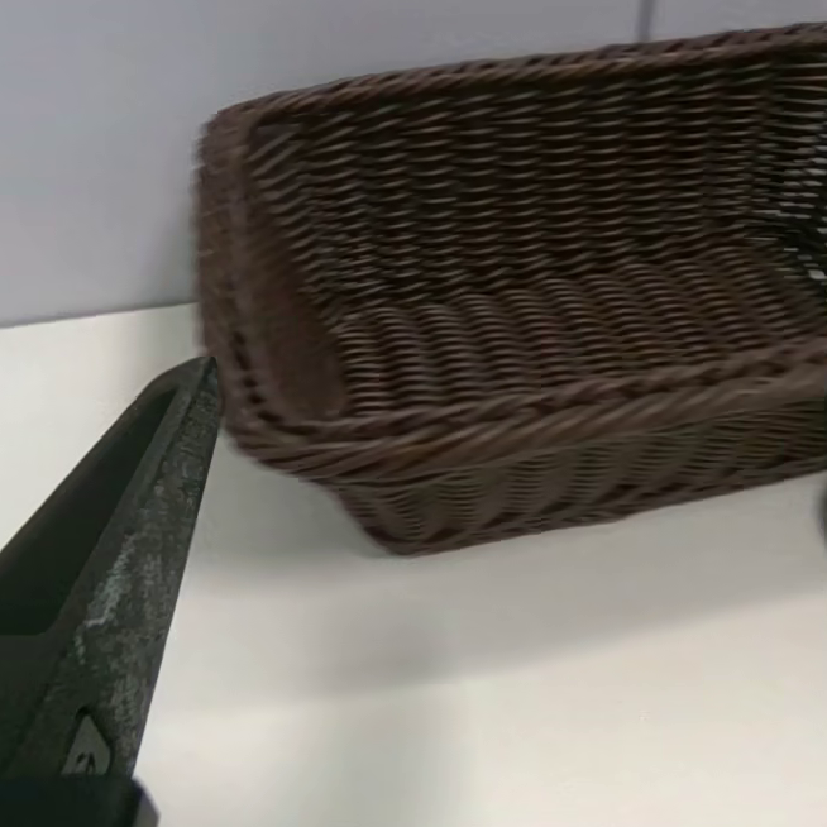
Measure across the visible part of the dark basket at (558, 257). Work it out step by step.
True size ≈ 19.1 cm
Edges: (645, 44), (726, 491)
Size in the image = √((726 - 645)² + (491 - 44)²) = 454 px
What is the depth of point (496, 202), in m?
0.365
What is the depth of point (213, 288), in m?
0.250
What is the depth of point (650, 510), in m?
0.311
